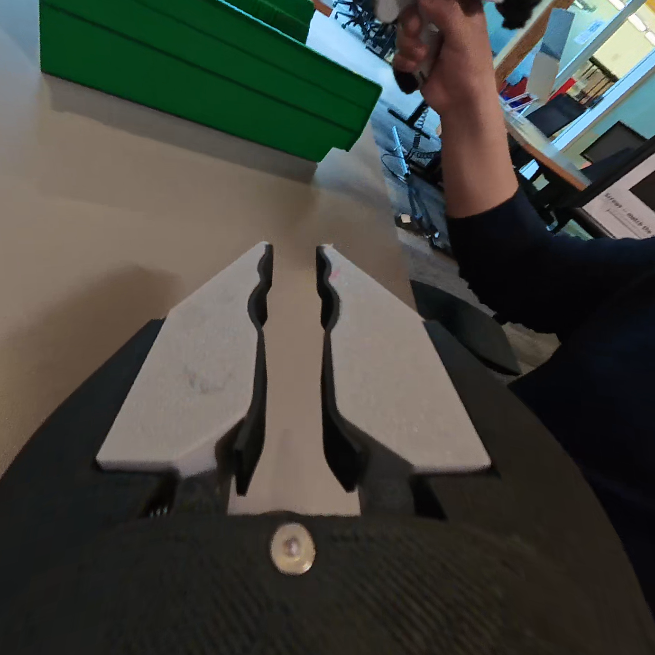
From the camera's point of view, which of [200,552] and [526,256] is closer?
[200,552]

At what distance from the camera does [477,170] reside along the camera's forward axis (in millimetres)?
418

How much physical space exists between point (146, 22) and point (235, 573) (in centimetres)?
32.5

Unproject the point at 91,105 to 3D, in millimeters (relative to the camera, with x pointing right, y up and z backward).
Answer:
(-180, 171, -257)

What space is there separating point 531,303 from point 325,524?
47.6cm

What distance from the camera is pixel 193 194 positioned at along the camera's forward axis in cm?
26.6

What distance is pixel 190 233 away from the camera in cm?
24.4

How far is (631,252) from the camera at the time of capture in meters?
0.403

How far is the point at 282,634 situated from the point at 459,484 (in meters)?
0.034

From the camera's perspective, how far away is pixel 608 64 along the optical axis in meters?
4.399

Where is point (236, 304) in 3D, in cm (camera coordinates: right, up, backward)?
(-2.4, 0.7, -9.8)

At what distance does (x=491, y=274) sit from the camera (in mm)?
474

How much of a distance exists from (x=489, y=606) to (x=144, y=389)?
64mm

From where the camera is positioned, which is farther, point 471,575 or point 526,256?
point 526,256

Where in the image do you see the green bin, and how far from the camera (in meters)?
[161,24], 0.236 meters

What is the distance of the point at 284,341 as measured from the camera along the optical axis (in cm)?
24.0

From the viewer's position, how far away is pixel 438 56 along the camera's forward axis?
357 mm
